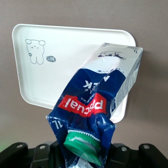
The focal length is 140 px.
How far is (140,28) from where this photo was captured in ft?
0.880

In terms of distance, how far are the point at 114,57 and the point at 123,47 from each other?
0.155 feet

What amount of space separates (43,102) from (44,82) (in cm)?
6.7

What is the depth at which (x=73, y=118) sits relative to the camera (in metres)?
0.102

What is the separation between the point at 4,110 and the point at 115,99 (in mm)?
499

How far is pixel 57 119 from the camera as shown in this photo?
0.100m

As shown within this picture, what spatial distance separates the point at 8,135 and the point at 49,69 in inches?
13.67

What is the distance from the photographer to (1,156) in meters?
0.095

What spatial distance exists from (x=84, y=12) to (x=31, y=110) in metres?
0.329

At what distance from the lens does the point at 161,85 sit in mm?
287

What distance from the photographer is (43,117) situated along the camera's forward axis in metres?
0.445

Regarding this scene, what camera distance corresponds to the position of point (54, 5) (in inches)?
12.51

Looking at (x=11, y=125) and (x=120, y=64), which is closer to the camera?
(x=120, y=64)

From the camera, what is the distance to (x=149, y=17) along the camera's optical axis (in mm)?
256

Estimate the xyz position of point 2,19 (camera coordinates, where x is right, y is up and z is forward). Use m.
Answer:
(-0.213, 0.168, 0.382)

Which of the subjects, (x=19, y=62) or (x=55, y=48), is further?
(x=19, y=62)

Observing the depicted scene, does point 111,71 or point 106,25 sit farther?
point 106,25

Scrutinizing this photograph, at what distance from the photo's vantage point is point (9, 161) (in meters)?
0.097

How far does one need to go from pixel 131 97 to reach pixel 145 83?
0.150 feet

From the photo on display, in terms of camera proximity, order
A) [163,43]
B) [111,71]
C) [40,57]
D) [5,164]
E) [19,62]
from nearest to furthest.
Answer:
[5,164]
[111,71]
[163,43]
[40,57]
[19,62]

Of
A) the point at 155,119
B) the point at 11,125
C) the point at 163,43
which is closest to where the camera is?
the point at 163,43

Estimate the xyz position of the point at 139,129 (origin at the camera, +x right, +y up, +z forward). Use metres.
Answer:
(0.139, -0.114, 0.339)

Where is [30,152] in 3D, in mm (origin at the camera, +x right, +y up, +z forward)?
(-41, -53, 109)
